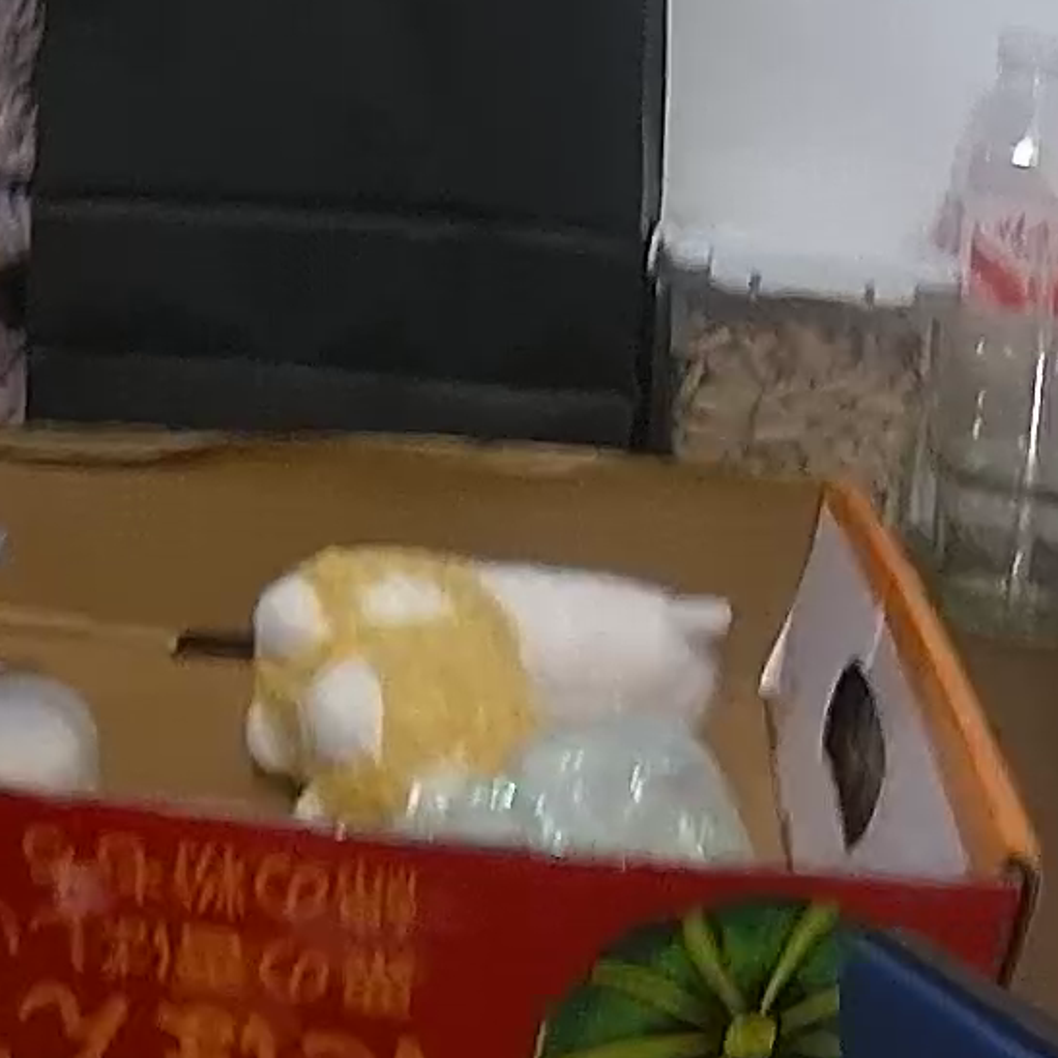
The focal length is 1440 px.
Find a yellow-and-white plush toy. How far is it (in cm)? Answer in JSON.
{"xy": [401, 670], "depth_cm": 30.4}
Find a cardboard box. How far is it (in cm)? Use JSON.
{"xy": [155, 958], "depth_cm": 21.3}
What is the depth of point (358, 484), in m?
0.424
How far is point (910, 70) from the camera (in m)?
0.580
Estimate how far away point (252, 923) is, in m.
0.207
